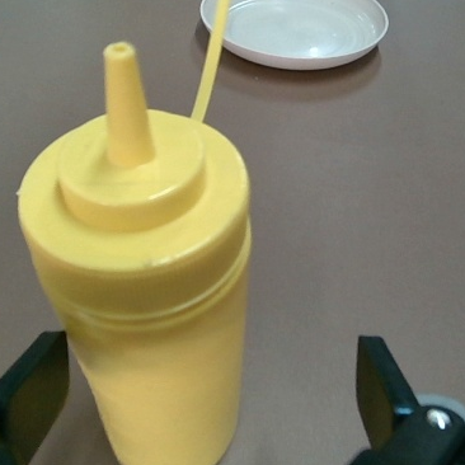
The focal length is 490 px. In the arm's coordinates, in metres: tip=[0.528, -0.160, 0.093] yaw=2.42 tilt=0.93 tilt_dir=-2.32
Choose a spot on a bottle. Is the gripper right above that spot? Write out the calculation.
Bottle: at (146, 281)
Spot straight below the gripper: (217, 346)
Gap right in the picture: about -0.015 m
Gap up in the picture: about -0.013 m, after correcting for the viewing angle (in raw pixels, the point is above the landing spot)
Picture right, in the arm's axes = (cos(yaw), sin(yaw)) = (cos(2.42), sin(2.42)) = (-0.751, 0.661)
Picture up, in the arm's axes = (-sin(yaw), cos(yaw)) = (-0.661, -0.751)
Move = gap right * picture right + gap up * picture up = -0.015 * (-0.751, 0.661) + (-0.013) * (-0.661, -0.751) = (0.020, 0.000) m
New position = tip + move = (0.528, -0.160) + (0.020, 0.000) = (0.548, -0.160) m
Distance to move = sqrt(0.020^2 + 0.000^2) = 0.02000 m
Lined up (within 0.02 m)? 0.02000 >= 0.02, so no
